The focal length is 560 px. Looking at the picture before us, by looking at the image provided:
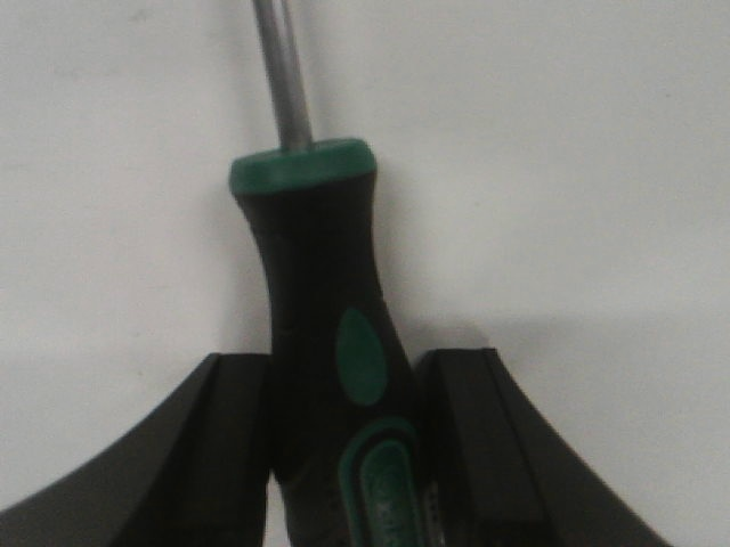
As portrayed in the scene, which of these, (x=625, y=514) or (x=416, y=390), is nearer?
(x=625, y=514)

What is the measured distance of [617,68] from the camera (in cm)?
10.6

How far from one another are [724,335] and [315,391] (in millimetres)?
89

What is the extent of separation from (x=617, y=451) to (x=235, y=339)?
92mm

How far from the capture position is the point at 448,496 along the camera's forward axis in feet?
0.290

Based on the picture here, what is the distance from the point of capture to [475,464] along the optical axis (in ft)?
0.252

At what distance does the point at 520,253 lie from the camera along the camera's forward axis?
0.394 feet

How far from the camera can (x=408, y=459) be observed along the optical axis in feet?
0.324

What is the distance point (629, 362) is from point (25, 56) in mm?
139

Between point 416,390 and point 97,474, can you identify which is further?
point 416,390

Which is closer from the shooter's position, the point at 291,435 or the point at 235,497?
the point at 235,497

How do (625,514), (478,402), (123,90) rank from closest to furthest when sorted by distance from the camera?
(625,514) → (478,402) → (123,90)

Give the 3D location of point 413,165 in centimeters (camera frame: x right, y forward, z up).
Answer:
(1.2, 11.1, 1.7)

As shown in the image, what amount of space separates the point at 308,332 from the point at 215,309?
31mm

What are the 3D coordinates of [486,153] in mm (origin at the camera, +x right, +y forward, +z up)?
(26, 109, 19)

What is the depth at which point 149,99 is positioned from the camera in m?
0.112

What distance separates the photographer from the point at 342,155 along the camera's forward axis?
9.1 centimetres

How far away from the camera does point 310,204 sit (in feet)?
0.290

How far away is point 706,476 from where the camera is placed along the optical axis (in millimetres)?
130

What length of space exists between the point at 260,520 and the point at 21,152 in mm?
83

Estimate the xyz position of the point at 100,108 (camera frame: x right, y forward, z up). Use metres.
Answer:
(-0.049, 0.110, 0.027)

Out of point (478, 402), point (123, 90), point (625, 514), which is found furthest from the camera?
point (123, 90)

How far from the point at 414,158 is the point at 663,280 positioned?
5.8 cm
